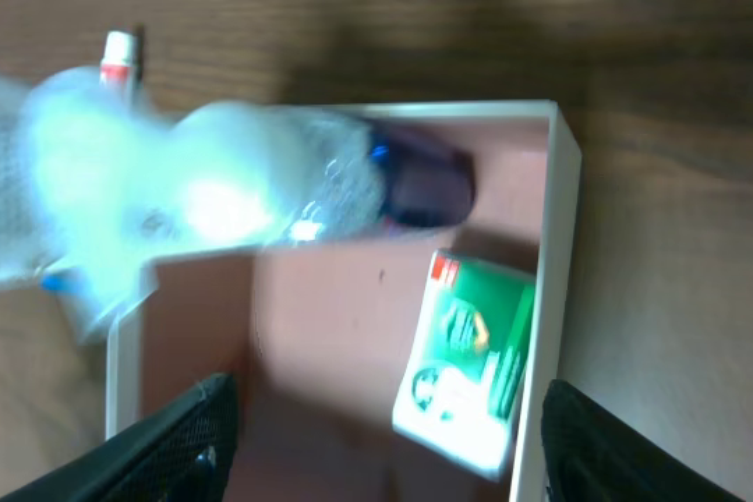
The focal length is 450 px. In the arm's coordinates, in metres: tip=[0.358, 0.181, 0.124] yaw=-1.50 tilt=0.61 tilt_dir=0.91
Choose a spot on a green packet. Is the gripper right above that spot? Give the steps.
Green packet: pixel (459, 392)
Spot straight below the gripper: (504, 324)
Offset right in the picture ≈ -0.019 m
Offset up in the picture ≈ -0.032 m
Picture right, in the arm's axes = (cos(yaw), sin(yaw)) = (cos(-1.50), sin(-1.50)) = (0.071, -0.997)
Picture up, in the arm's axes = (-sin(yaw), cos(yaw)) = (0.997, 0.071)
Move = offset right * picture right + offset up * picture up = -0.019 * (0.071, -0.997) + (-0.032) * (0.997, 0.071) = (-0.033, 0.017) m
New position = tip + move = (0.358, 0.181) + (-0.033, 0.017) = (0.325, 0.198) m
Length of the move = sqrt((-0.033)^2 + 0.017^2) = 0.037 m
Lined up (within 0.02 m)? 0.037 >= 0.02, so no
